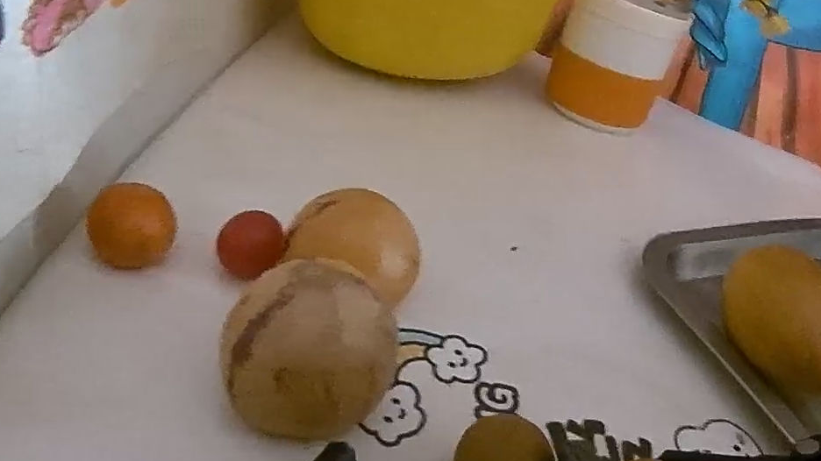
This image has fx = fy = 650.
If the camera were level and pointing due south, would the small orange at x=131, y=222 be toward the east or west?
East
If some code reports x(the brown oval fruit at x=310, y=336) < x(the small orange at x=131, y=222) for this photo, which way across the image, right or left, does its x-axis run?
Left
